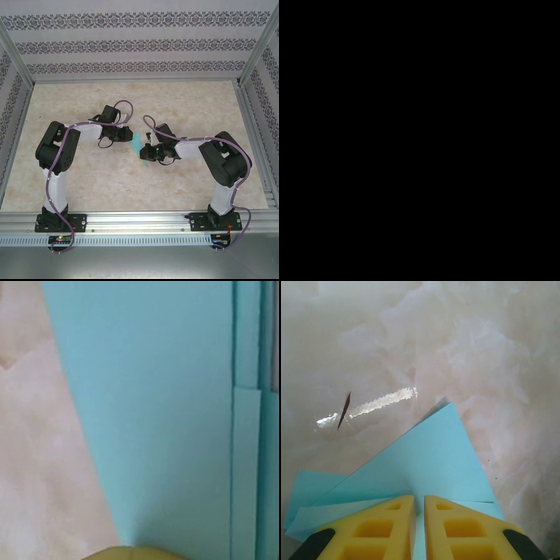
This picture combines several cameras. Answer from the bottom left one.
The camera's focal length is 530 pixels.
Find the real distance, not the image one, between the spot at pixel (x=197, y=356) and the paper plane at (x=136, y=288). (in millimeters) Say it as you would aloud. Answer: fifteen millimetres
Next: the spot at pixel (x=170, y=545) or the spot at pixel (x=14, y=501), which is closer to the camera? Answer: the spot at pixel (x=170, y=545)
Depth estimate for the spot at pixel (x=215, y=493), please. (in millimeters) Say it as you would aloud. Answer: eighty-one millimetres
What distance separates the paper plane at (x=136, y=288) from the camera? (in millimeters) Say it as you would aloud. Answer: eighty-two millimetres
Please compute the straight-line distance between the spot at pixel (x=170, y=545) and the spot at pixel (x=215, y=493). (in millimeters) Say it as you would aloud. Answer: fifteen millimetres
What's the range from the camera to the spot at pixel (x=197, y=356)? (in millimeters) Say it as you would aloud. Answer: seventy-eight millimetres
